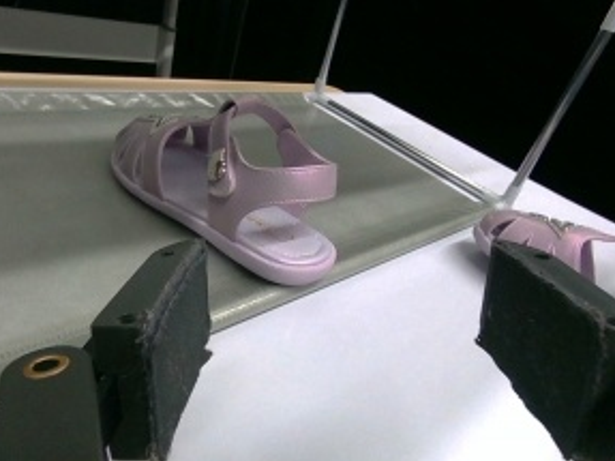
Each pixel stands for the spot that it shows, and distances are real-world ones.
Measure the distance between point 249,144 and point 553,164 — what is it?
1060 millimetres

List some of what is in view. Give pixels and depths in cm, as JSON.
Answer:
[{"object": "gripped sandal", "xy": [590, 249], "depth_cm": 28.2}]

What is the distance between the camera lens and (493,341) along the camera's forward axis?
0.108 metres

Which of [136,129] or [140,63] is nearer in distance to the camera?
[136,129]

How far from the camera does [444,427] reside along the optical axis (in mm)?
206

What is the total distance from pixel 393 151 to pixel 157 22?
1.698 m

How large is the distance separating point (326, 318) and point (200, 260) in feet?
0.519

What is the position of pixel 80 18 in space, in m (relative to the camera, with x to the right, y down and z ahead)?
(-0.818, -0.763, 1.678)

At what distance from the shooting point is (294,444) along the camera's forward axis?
180 millimetres

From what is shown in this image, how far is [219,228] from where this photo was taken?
0.244m

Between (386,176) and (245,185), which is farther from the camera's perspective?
(386,176)

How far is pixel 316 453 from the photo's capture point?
0.588 ft

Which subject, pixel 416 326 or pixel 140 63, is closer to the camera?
pixel 416 326

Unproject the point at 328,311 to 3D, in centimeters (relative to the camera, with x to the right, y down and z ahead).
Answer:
(1.2, 4.4, 25.1)

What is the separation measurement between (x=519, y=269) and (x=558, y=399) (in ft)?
0.082

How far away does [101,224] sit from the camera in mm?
255

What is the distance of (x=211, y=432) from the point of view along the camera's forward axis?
0.574 ft

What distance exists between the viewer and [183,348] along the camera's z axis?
3.36 inches
